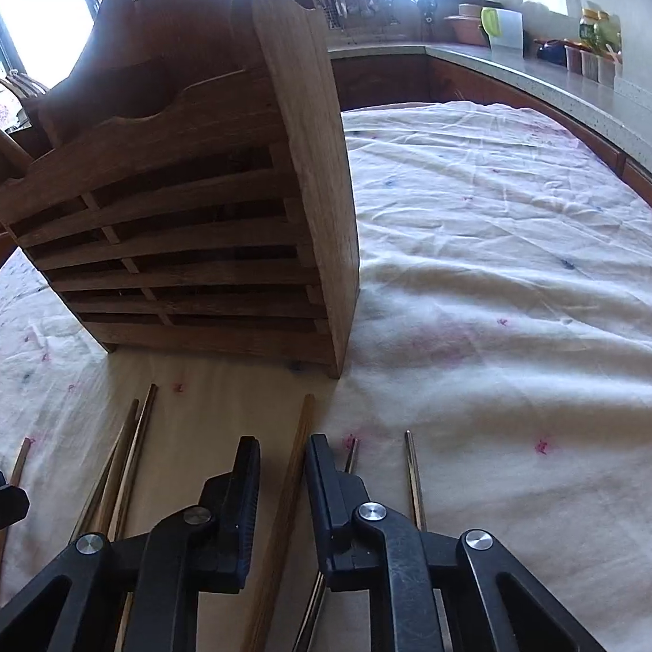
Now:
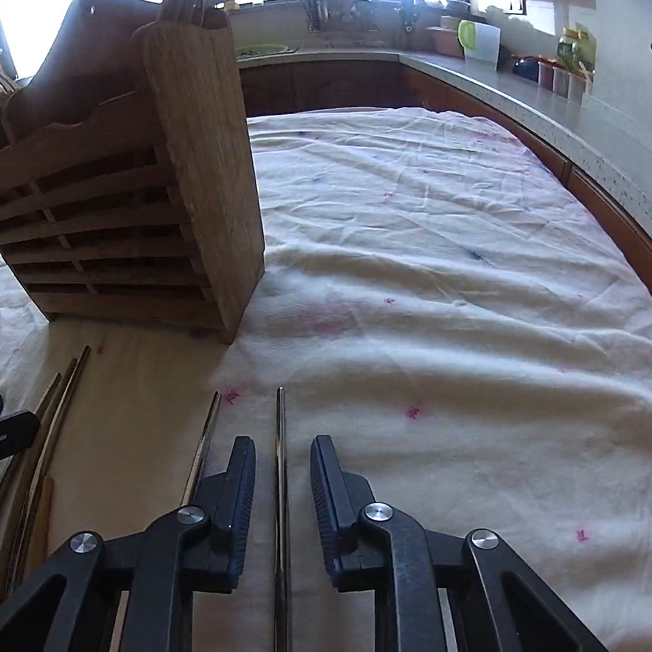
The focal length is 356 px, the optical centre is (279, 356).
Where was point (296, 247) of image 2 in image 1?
[391, 261]
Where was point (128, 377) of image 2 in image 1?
[219, 421]
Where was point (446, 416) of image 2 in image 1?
[571, 447]
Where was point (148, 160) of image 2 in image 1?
[258, 163]
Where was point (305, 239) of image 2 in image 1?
[397, 252]
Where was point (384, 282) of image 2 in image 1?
[489, 300]
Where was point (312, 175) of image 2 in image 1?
[382, 178]
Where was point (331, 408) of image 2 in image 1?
[464, 450]
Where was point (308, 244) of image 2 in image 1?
[403, 257]
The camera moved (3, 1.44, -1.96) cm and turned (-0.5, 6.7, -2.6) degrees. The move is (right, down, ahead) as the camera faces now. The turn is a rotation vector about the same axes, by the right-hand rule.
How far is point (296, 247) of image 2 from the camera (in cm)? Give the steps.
Same point in image 1: (391, 261)
Lens distortion: too large to triangulate
Depth by eye ~ 20.1 cm
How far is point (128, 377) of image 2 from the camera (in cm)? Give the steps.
Same point in image 1: (219, 421)
Lens distortion: too large to triangulate
Depth by eye ~ 16.1 cm
